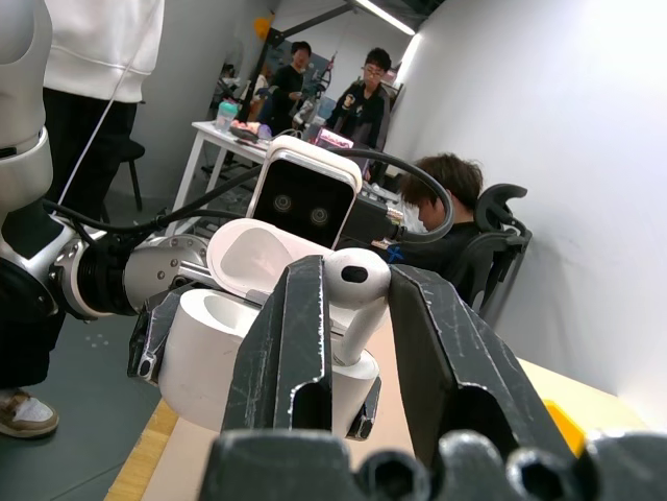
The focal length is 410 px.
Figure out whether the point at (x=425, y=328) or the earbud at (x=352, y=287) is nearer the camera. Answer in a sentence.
Of the earbud at (x=352, y=287) and the point at (x=425, y=328), the one in front from the camera's view is the point at (x=425, y=328).
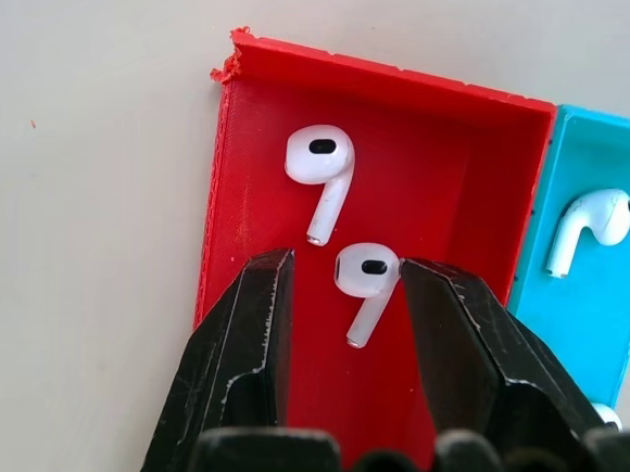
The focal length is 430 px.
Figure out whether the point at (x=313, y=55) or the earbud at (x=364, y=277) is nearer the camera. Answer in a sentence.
Of the earbud at (x=364, y=277) and the point at (x=313, y=55), the one in front from the camera's view is the point at (x=313, y=55).
